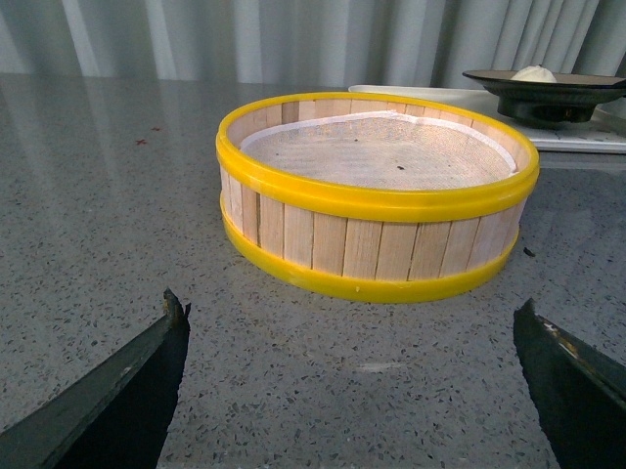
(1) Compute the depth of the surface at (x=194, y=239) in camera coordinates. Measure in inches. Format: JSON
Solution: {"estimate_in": 10.2}
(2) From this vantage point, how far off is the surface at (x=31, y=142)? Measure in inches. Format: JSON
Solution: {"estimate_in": 16.0}
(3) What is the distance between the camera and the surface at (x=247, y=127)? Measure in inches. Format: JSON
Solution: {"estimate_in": 12.1}
